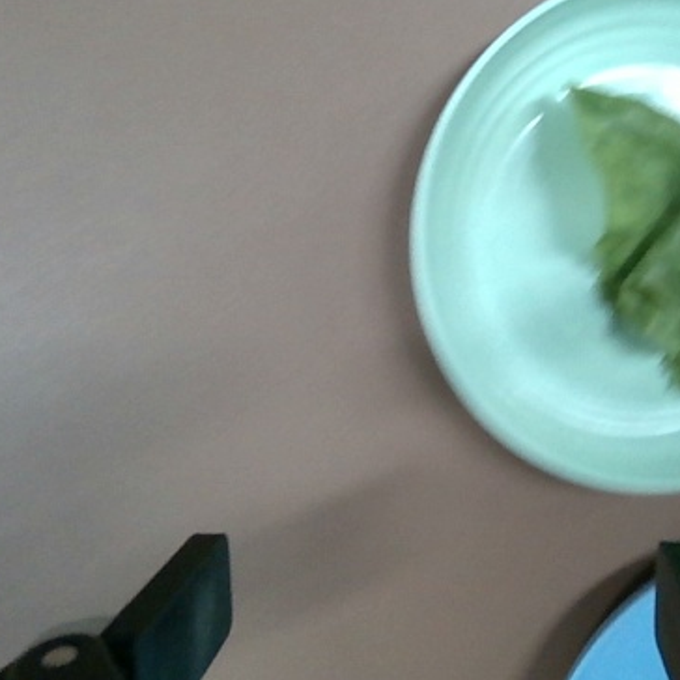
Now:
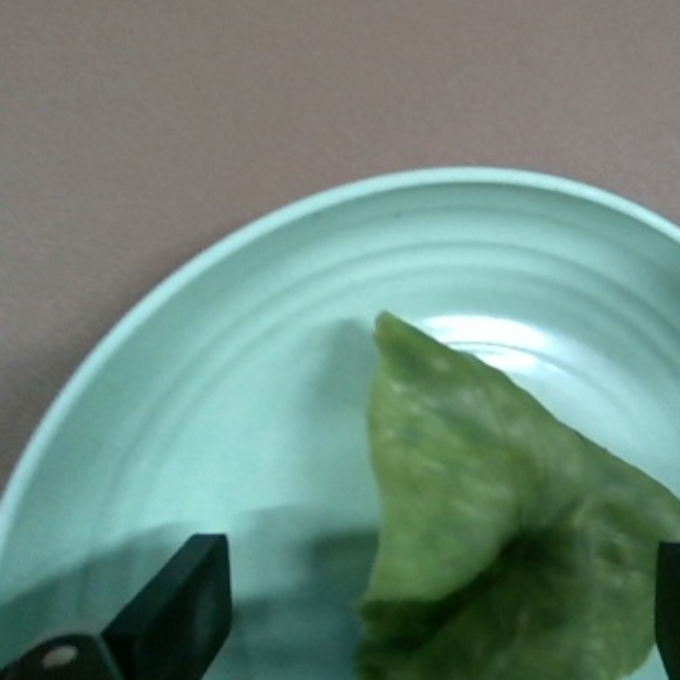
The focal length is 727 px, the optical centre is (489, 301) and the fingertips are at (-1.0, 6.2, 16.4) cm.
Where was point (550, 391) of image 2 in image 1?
[674, 101]
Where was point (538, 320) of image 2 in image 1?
[658, 60]
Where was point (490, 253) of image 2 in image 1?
[617, 29]
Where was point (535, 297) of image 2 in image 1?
[652, 47]
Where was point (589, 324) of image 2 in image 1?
out of view
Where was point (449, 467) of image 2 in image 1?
[628, 156]
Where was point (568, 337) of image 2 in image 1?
[678, 65]
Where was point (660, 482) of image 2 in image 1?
out of view
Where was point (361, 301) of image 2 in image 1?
[551, 79]
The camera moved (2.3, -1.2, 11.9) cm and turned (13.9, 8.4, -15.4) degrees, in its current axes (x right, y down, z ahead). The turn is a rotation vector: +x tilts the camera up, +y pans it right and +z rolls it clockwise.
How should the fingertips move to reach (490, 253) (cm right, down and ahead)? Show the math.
Same point in image 1: (617, 29)
Lens distortion: small
Without the rotation = (617, 29) rotated by (-13.9, -8.4, 15.4) degrees = (546, 244)
Shift in x = 546 - 490 = 56 px
Pixels from centre = 546 - 489 = 57 px
Depth = (focal length * move right - pixels from centre * move ahead) / shift = (727 * 2.3 - 57 * 11.9) / 56 = (1672.1 - 678.3) / 56 = 993.8 / 56 = 17.7 cm
Right of the camera = (x - centre x) * depth / focal length = (490 - 489) * 17.7 / 727 = 0.0 cm
Down from the camera = (y - centre y) * depth / focal length = (253 - 301) * 17.7 / 727 = -1.2 cm
Offset = (right, down, depth) - fingertips = (0.0, -1.2, 17.7) - (-1.0, 6.2, 16.4) = (1.0, -7.4, 1.3) cm
Between the fingers? no
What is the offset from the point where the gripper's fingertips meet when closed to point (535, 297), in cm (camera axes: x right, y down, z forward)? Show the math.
Same point in image 1: (652, 47)
Lens distortion: small
Without the rotation = (652, 47) rotated by (-13.9, -8.4, 15.4) degrees = (573, 269)
Shift in x = 573 - 535 = 38 px
Pixels from centre = 573 - 489 = 84 px
Depth = (focal length * move right - pixels from centre * move ahead) / shift = (727 * 2.3 - 84 * 11.9) / 38 = (1672.1 - 999.6) / 38 = 672.5 / 38 = 17.7 cm
Right of the camera = (x - centre x) * depth / focal length = (535 - 489) * 17.7 / 727 = 1.1 cm
Down from the camera = (y - centre y) * depth / focal length = (297 - 301) * 17.7 / 727 = -0.1 cm
Offset = (right, down, depth) - fingertips = (1.1, -0.1, 17.7) - (-1.0, 6.2, 16.4) = (2.1, -6.3, 1.3) cm
Between the fingers? no
